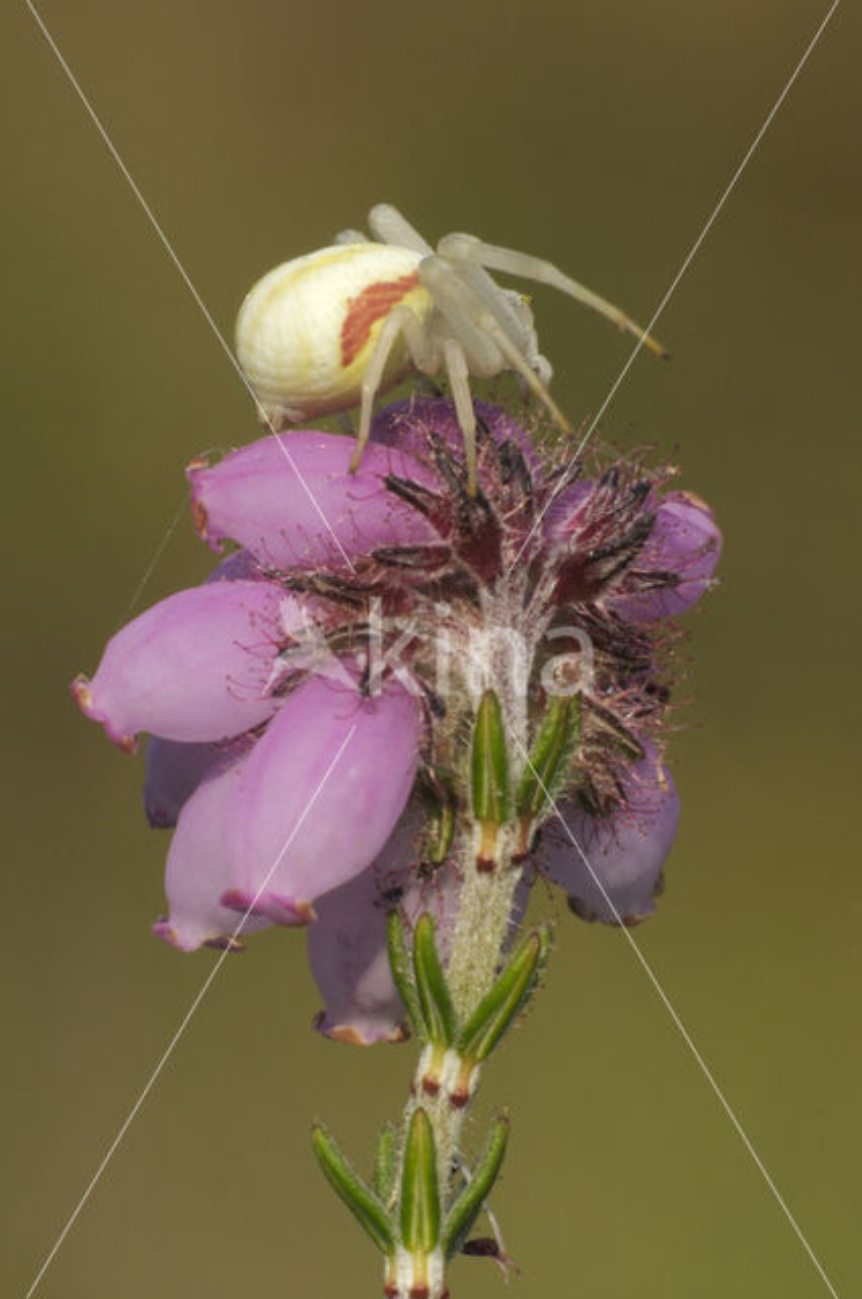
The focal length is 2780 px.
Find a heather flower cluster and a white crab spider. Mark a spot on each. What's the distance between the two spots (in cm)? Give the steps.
Heather flower cluster: pixel (402, 691), depth: about 7.6 cm
White crab spider: pixel (396, 325), depth: about 8.3 cm
Difference across the image: about 1.1 cm
Depth difference = 8.3 - 7.6 = 0.7 cm
Total distance = sqrt(difference across the image^2 + depth difference^2) = sqrt(1.1^2 + 0.7^2) = 1.3 cm
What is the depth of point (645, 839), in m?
0.082
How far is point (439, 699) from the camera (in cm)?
7.7
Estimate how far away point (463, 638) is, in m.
0.077
